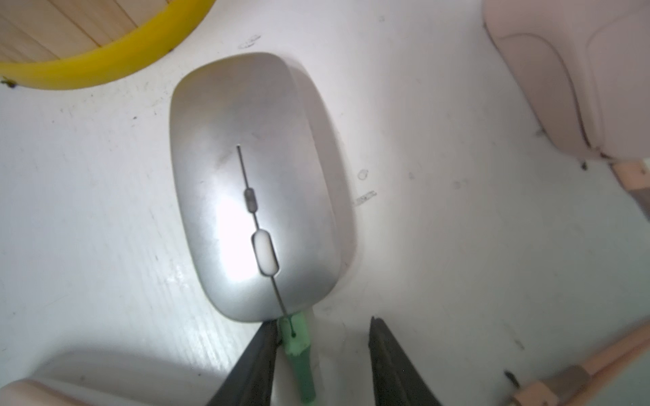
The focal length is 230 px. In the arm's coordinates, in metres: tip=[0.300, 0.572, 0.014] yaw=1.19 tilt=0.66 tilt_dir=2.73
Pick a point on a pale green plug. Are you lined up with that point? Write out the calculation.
Pale green plug: at (297, 348)
Going straight down, the gripper lands at: (324, 330)
Error right in the picture ≈ -0.011 m
Error up in the picture ≈ -0.004 m
Picture right, in the arm's axes = (cos(yaw), sin(yaw)) = (cos(1.19), sin(1.19)) = (0.372, 0.928)
Picture up, in the arm's axes = (-sin(yaw), cos(yaw)) = (-0.928, 0.372)
Move = error right * picture right + error up * picture up = -0.011 * (0.372, 0.928) + (-0.004) * (-0.928, 0.372) = (0.000, -0.012) m
Goal = tip + move = (0.300, 0.572) + (0.000, -0.012) = (0.300, 0.560) m
Distance to move = sqrt(0.000^2 + (-0.012)^2) = 0.012 m
Lined up (within 0.02 m)? 0.012 < 0.02, so yes
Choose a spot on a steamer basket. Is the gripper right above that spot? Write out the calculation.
Steamer basket: at (105, 66)
Going straight down, the gripper lands at: (324, 330)
Error right in the picture ≈ -0.104 m
Error up in the picture ≈ 0.108 m
Picture right, in the arm's axes = (cos(yaw), sin(yaw)) = (cos(1.19), sin(1.19)) = (0.372, 0.928)
Picture up, in the arm's axes = (-sin(yaw), cos(yaw)) = (-0.928, 0.372)
Move = error right * picture right + error up * picture up = -0.104 * (0.372, 0.928) + 0.108 * (-0.928, 0.372) = (-0.139, -0.056) m
Goal = tip + move = (0.300, 0.572) + (-0.139, -0.056) = (0.161, 0.516) m
Distance to move = sqrt((-0.139)^2 + (-0.056)^2) = 0.150 m
Lined up (within 0.02 m)? 0.150 >= 0.02, so no
